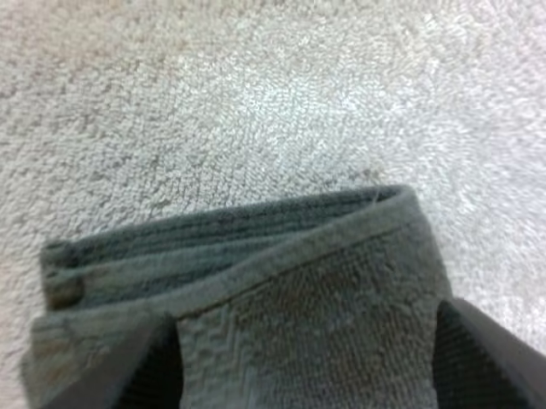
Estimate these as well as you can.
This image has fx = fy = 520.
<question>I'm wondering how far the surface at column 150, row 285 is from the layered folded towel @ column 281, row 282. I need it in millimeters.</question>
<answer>36</answer>
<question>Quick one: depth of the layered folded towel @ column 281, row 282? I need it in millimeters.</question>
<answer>139</answer>
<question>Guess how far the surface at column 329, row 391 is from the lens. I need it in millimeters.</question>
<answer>136</answer>
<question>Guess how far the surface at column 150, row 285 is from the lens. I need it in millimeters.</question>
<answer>142</answer>
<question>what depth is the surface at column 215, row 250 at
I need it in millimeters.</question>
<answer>146</answer>
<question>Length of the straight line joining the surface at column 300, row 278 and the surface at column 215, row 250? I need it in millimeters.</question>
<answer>26</answer>
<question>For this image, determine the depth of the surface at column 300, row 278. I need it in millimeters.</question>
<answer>140</answer>
